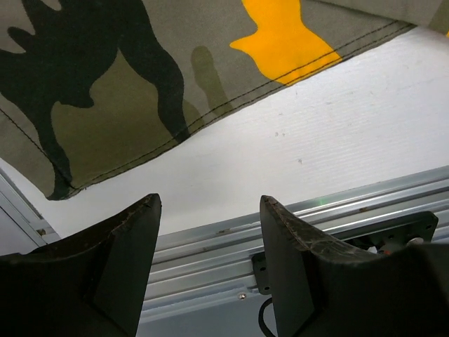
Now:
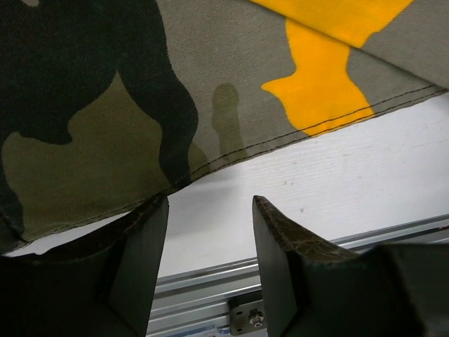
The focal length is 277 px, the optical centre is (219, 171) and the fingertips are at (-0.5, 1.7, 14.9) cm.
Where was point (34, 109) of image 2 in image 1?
[66, 82]
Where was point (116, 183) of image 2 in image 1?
[130, 137]
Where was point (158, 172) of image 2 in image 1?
[160, 125]
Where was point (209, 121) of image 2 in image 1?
[193, 79]
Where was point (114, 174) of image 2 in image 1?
[127, 129]
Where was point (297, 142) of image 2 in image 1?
[275, 92]
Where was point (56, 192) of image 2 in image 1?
[90, 147]
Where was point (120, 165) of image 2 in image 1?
[130, 121]
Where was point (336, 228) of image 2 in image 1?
[341, 179]
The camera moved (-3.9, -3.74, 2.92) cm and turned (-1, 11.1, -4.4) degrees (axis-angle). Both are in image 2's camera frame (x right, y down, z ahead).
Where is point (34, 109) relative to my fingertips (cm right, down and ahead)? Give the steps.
In image 1: (66, 82)
Lens distortion: small
Without the rotation = (66, 82) rotated by (1, -11.1, 4.4) degrees = (-6, 48)
Disparity in y = 48 - 109 = -61 px
Pixels from centre = 48 - 171 = -123 px
Depth = (focal length · move down - pixels from centre · move ahead) / disparity = (277 · (-3.74) - (-123) · 2.92) / (-61) = (-1035.98 - (-359.16)) / (-61) = -676.82 / (-61) = 11.1 cm
Right of the camera = (x - centre x) · depth / focal length = (34 - 219) · 11.1 / 277 = -7.4 cm
Down from the camera = (y - centre y) · depth / focal length = (109 - 171) · 11.1 / 277 = -2.5 cm
From the fingertips = (right, down, depth) - fingertips = (-7.4, -2.5, 11.1) - (-0.5, 1.7, 14.9) = (-6.9, -4.2, -3.8) cm
Between the fingers? no
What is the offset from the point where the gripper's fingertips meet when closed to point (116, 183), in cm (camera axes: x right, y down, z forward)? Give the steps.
In image 1: (130, 137)
Lens distortion: small
Without the rotation = (130, 137) rotated by (1, -11.1, 4.4) degrees = (69, 119)
Disparity in y = 119 - 183 = -64 px
Pixels from centre = 119 - 171 = -52 px
Depth = (focal length · move down - pixels from centre · move ahead) / disparity = (277 · (-3.74) - (-52) · 2.92) / (-64) = (-1035.98 - (-151.84)) / (-64) = -884.14 / (-64) = 13.8 cm
Right of the camera = (x - centre x) · depth / focal length = (116 - 219) · 13.8 / 277 = -5.1 cm
Down from the camera = (y - centre y) · depth / focal length = (183 - 171) · 13.8 / 277 = 0.6 cm
From the fingertips = (right, down, depth) - fingertips = (-5.1, 0.6, 13.8) - (-0.5, 1.7, 14.9) = (-4.6, -1.1, -1.1) cm
Between the fingers? maybe
